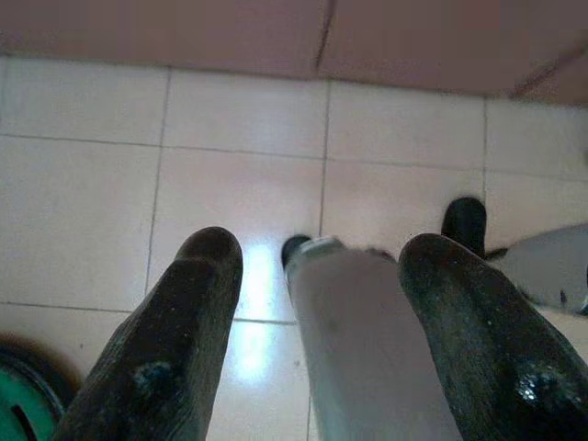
nearer item, the spot at pixel (165,91) vs the spot at pixel (503,292) = The spot at pixel (503,292).
the spot at pixel (356,223) → the spot at pixel (238,418) length = 39.1 centimetres.
depth reading for the spot at pixel (151,104) = 64.4 centimetres.
the spot at pixel (356,223) z distance from camera = 64.9 centimetres.
the spot at pixel (404,146) depth = 65.4 centimetres.
the spot at pixel (275,293) depth value = 64.0 centimetres.
the spot at pixel (238,418) distance from lens = 62.9 centimetres.
